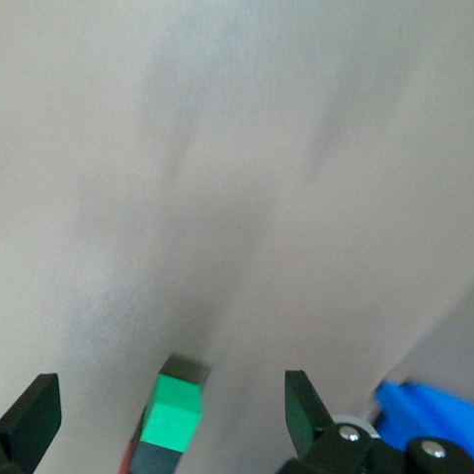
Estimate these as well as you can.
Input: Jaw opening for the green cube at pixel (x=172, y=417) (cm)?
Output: 3.8 cm
